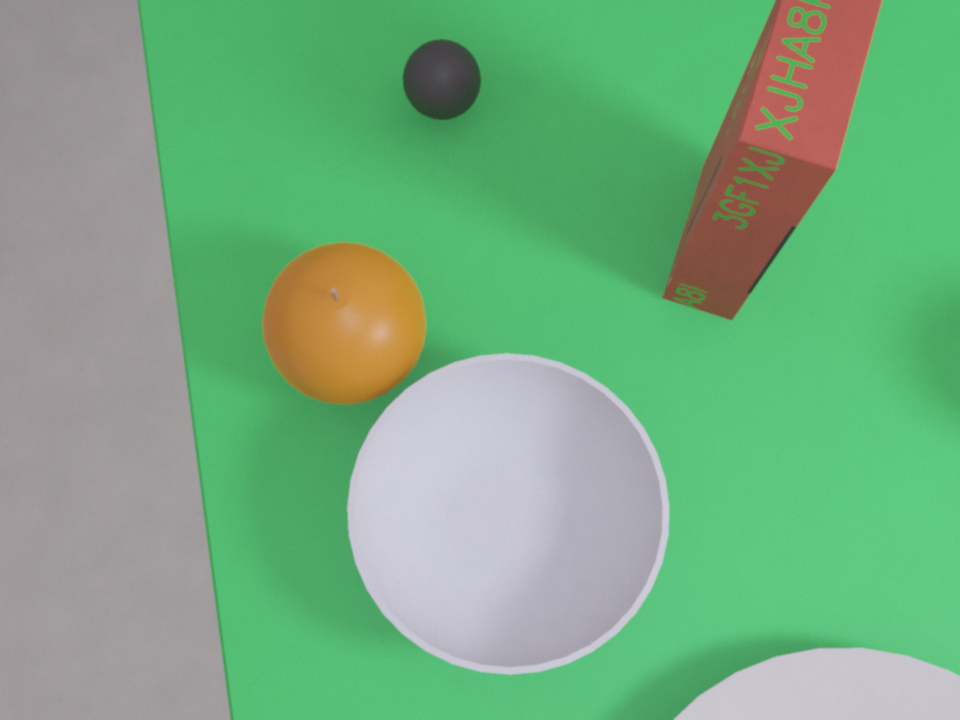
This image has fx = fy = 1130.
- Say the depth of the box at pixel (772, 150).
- 42.9cm
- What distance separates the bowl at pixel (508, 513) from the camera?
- 56.4cm
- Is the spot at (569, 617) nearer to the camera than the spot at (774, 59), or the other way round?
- the spot at (774, 59)
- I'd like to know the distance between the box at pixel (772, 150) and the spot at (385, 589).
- 26.0cm
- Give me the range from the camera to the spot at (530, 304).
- 60.0cm
